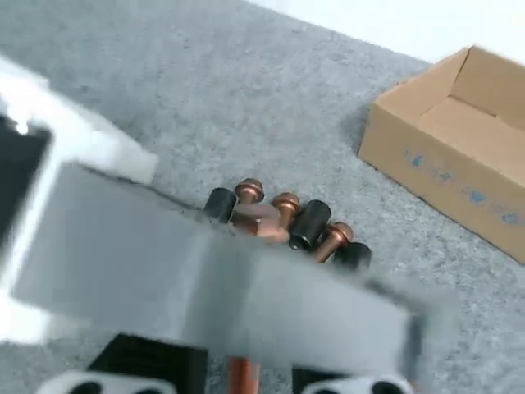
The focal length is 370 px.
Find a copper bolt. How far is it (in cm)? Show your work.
Location: (287, 201)
Edges: (272, 201), (294, 215)
Size in pixels = √((294 - 272)² + (215 - 201)²) = 26 px
Physical size ≈ 1.8 cm
Depth = focal length × physical size / size in pixels = 370 × 1.8 / 26 = 25.6 cm
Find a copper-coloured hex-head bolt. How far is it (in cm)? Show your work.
Location: (340, 231)
Edges: (315, 252), (349, 226)
Size in pixels = √((349 - 315)² + (252 - 226)²) = 43 px
Physical size ≈ 2.7 cm
Depth = focal length × physical size / size in pixels = 370 × 2.7 / 43 = 23.2 cm
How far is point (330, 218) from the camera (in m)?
0.249
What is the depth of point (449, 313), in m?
0.207
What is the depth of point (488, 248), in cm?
24.1
